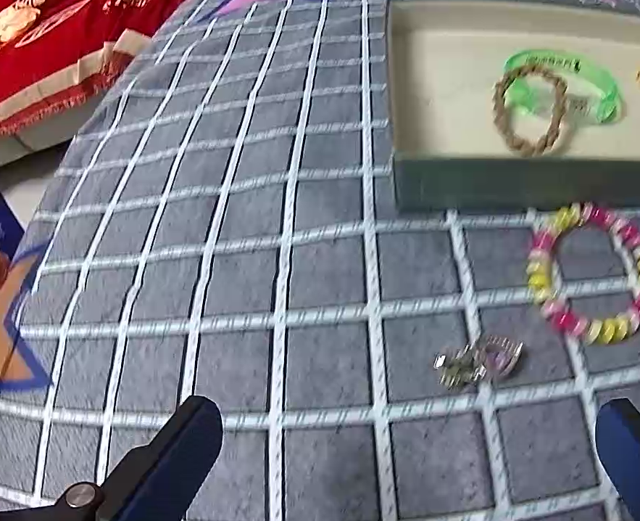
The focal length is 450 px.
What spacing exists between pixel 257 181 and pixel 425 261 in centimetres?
10.5

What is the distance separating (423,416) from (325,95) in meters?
0.216

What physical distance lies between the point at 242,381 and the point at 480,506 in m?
0.101

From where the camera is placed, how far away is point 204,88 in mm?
323

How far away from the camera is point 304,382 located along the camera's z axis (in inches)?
6.58

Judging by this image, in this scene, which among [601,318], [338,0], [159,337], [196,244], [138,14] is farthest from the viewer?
[138,14]

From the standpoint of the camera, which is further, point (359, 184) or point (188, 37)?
point (188, 37)

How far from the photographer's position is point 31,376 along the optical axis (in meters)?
0.189

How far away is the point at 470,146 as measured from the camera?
0.228 m

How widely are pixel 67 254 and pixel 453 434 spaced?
0.227m

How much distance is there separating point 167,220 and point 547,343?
0.651 feet

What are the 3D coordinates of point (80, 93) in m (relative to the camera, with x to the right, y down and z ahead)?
(-0.636, -0.418, 0.977)

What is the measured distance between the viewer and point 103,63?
3.001 feet

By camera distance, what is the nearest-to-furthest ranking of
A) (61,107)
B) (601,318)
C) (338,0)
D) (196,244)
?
(601,318)
(196,244)
(338,0)
(61,107)

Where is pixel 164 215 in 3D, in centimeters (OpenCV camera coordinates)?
(-8.7, -2.5, 23.9)

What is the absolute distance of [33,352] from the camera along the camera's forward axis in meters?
0.198

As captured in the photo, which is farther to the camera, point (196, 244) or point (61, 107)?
point (61, 107)

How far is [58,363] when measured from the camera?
0.631 feet

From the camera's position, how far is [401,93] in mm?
267

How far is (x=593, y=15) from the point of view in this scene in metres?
0.282

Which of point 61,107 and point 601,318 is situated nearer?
point 601,318

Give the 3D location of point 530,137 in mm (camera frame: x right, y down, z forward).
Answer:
(116, -71, 225)

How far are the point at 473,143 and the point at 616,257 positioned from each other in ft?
0.327
